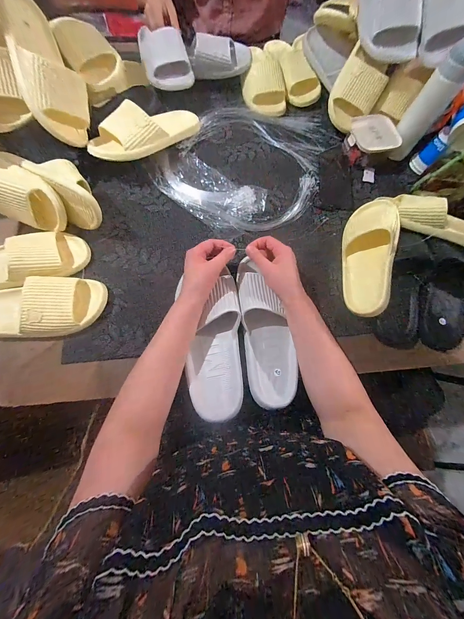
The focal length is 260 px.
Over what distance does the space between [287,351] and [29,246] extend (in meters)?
0.505

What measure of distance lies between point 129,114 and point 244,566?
710mm

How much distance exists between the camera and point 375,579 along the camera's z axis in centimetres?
19.3

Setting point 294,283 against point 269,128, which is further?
point 269,128

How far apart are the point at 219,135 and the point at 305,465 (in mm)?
696

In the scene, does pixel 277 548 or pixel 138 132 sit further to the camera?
pixel 138 132

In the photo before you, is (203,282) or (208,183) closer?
(203,282)

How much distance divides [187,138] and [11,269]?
46.6 centimetres

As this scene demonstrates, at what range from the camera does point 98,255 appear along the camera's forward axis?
20.32 inches

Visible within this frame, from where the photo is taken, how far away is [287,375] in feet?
1.482

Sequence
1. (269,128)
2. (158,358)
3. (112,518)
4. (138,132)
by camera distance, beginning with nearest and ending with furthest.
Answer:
1. (112,518)
2. (158,358)
3. (138,132)
4. (269,128)

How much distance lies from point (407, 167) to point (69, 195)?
0.784 m

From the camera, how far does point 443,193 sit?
53.5 centimetres

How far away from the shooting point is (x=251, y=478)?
27.7 centimetres

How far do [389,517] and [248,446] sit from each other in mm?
145

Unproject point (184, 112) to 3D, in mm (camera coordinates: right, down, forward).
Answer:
(-114, -481, 592)

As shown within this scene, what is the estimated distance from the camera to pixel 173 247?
21.17 inches

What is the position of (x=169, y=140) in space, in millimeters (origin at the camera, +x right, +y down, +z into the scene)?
(-139, -386, 557)

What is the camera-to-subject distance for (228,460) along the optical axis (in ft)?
0.968

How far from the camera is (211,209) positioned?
1.781 ft

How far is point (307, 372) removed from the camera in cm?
43.8

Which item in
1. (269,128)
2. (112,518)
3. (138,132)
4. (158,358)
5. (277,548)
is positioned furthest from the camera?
(269,128)

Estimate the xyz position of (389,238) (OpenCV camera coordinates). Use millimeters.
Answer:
(288, -131, 449)
